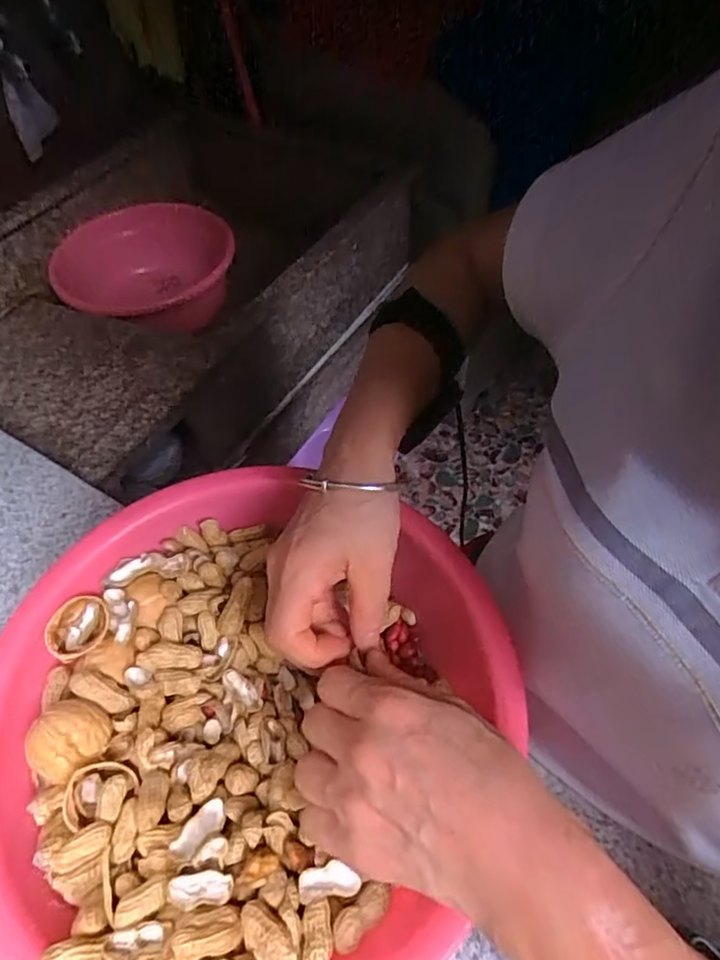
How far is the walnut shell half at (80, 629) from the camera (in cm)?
30.6
